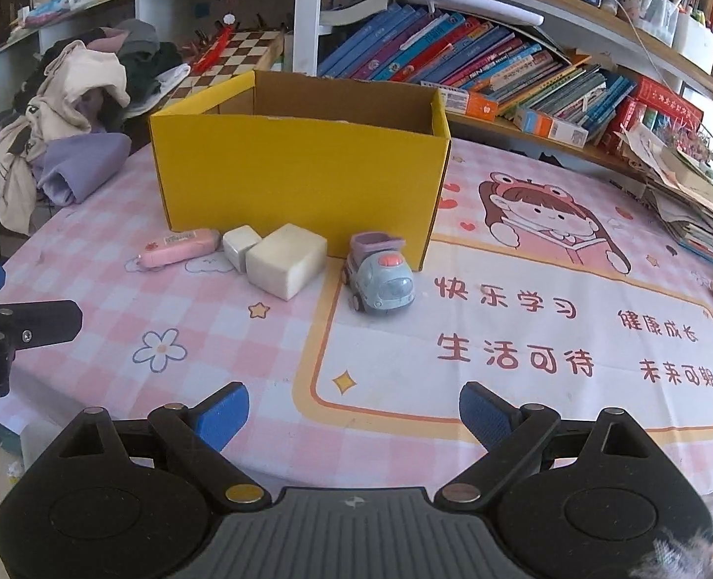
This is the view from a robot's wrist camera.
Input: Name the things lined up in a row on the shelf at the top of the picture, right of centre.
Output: They are books.
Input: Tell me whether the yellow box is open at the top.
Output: Yes, the yellow box is open at the top.
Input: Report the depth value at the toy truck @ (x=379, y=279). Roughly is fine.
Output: Roughly 25 cm from the viewpoint.
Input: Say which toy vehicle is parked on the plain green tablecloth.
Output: The tablecloth is pink and white, not green.
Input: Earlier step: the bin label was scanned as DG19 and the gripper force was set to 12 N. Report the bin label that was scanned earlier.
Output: The scanned bin label was DG19.
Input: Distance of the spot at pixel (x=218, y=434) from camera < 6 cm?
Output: no
